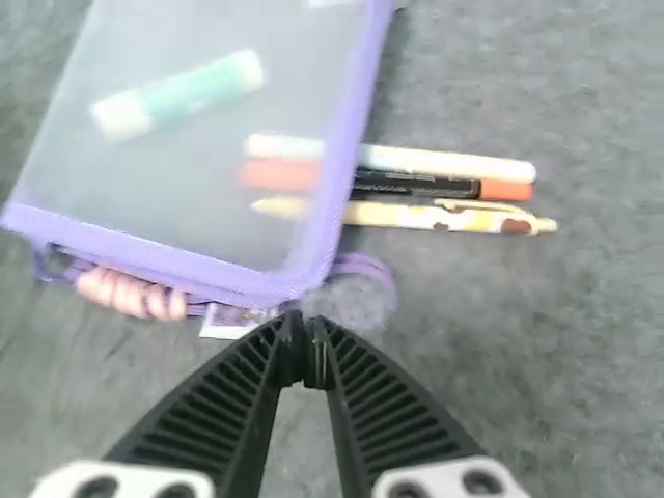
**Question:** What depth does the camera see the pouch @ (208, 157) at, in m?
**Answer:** 0.235 m

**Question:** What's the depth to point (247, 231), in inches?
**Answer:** 8.7 in

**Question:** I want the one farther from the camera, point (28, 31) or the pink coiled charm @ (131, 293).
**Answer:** Point (28, 31)

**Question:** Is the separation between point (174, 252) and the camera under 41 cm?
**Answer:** Yes

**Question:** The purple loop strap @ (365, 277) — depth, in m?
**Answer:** 0.218 m

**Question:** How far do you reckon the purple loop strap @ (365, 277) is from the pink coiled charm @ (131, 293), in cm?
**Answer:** 10.2 cm

